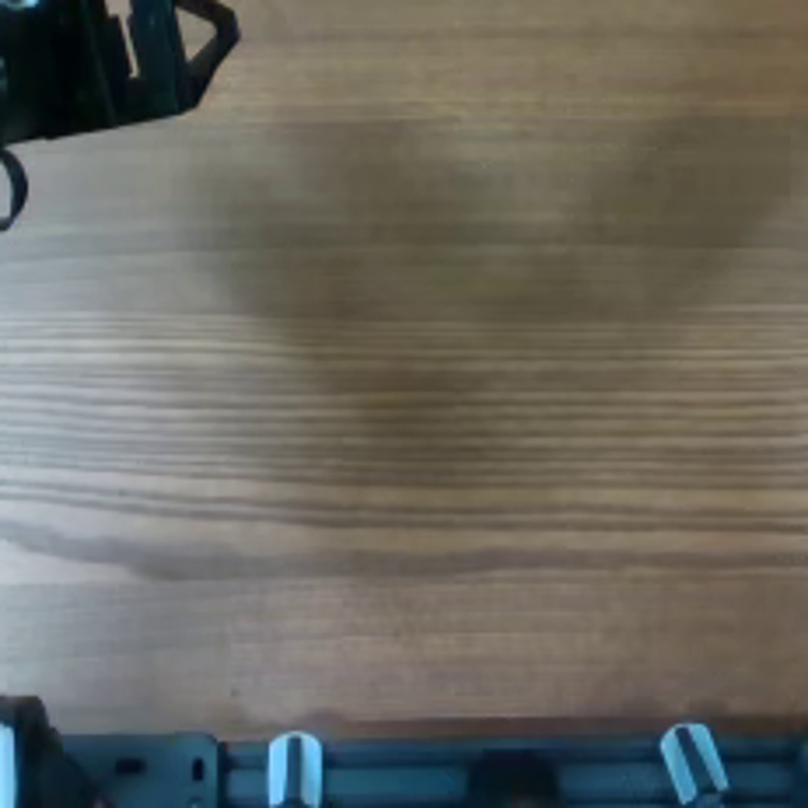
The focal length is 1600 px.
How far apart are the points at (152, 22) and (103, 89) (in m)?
0.035
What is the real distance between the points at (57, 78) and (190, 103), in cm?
5.7
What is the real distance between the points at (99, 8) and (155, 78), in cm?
3.7
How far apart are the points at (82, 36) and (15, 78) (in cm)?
3.3
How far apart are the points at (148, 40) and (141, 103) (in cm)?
2.8
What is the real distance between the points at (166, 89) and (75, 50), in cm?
4.1
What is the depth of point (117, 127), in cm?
67.7
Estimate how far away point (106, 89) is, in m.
0.668
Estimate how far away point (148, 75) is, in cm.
68.2
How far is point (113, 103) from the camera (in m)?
0.671
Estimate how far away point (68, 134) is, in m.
0.683
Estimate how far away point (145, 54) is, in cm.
68.0
